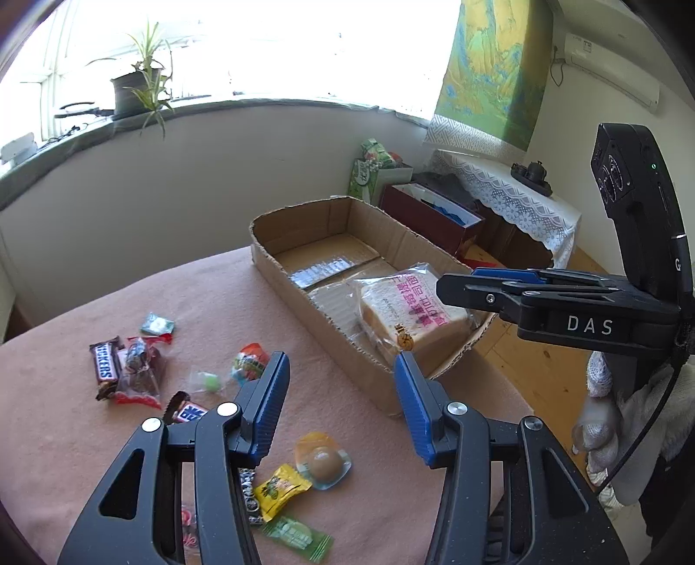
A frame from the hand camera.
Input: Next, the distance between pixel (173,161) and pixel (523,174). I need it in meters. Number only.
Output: 1.359
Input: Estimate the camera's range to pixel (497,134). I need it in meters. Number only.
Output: 1.206
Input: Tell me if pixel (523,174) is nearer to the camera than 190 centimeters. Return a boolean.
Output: True
